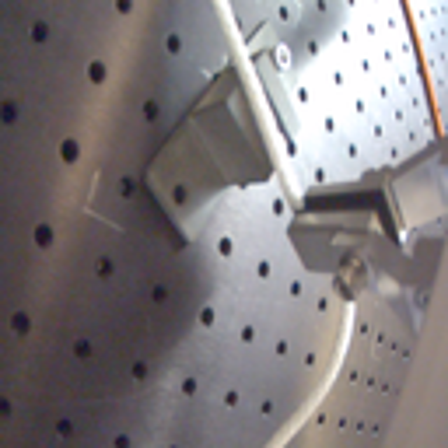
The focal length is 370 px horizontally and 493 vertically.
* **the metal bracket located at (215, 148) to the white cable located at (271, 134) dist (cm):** 2.8
